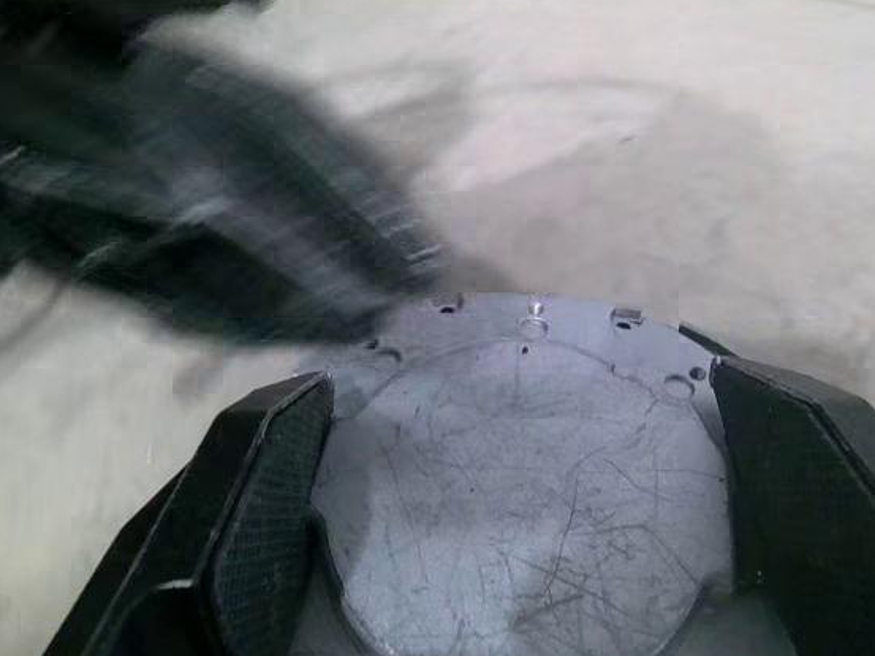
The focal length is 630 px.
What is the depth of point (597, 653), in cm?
7.5
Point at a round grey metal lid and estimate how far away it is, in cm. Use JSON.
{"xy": [519, 489], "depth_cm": 9.0}
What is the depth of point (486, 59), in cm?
25.8
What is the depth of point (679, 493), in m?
0.089
